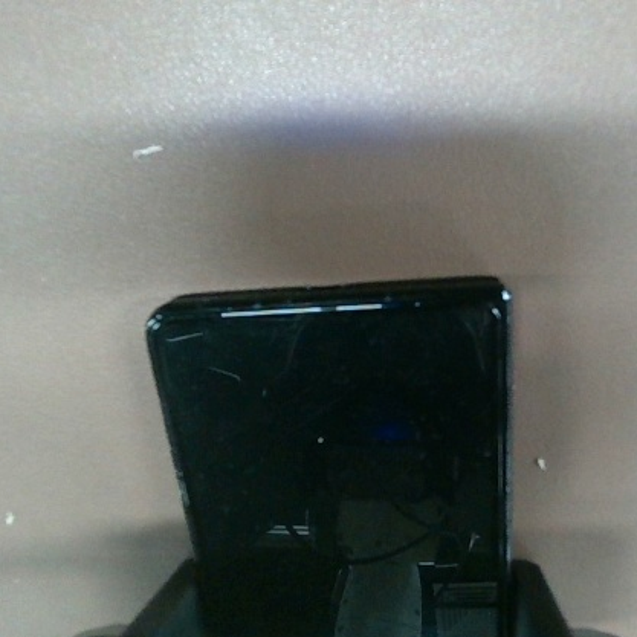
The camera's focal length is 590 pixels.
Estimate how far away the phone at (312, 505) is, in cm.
12.8
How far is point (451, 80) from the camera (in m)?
0.11
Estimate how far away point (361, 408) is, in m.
0.12
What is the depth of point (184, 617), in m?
0.13
